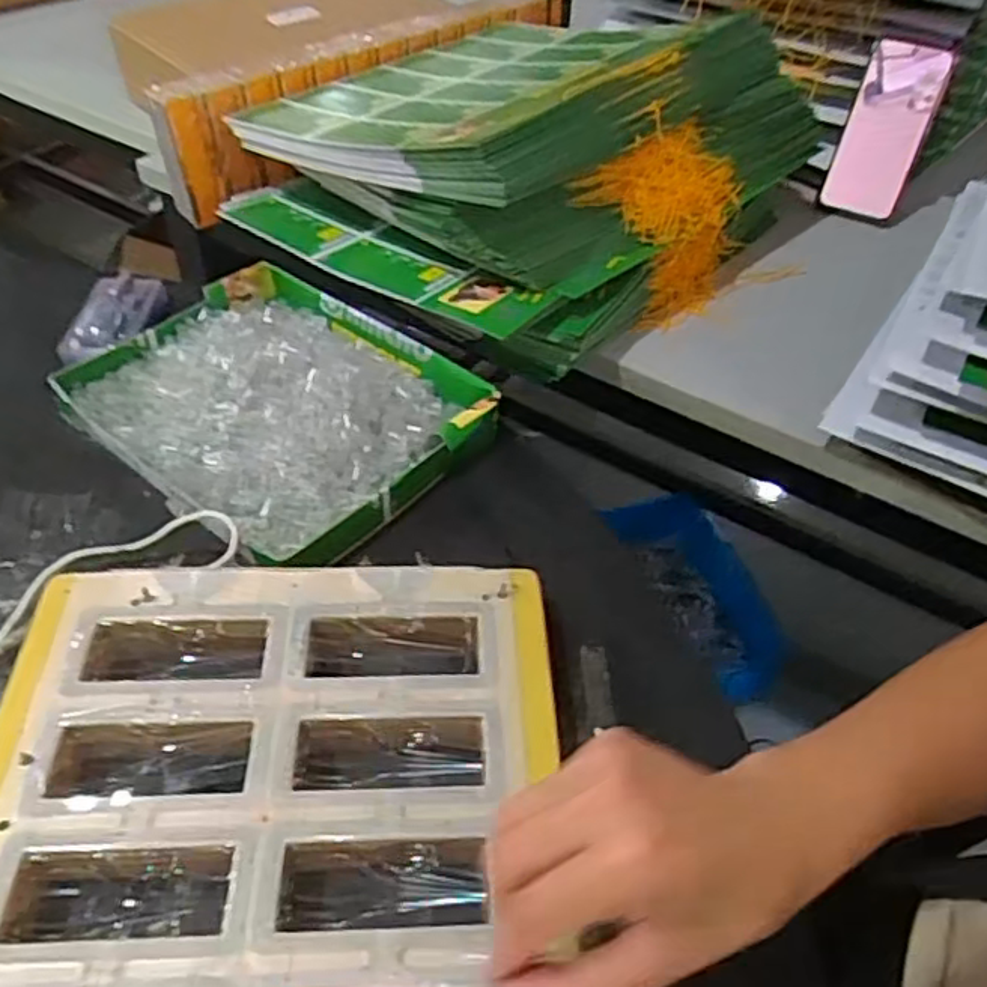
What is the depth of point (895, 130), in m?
0.847
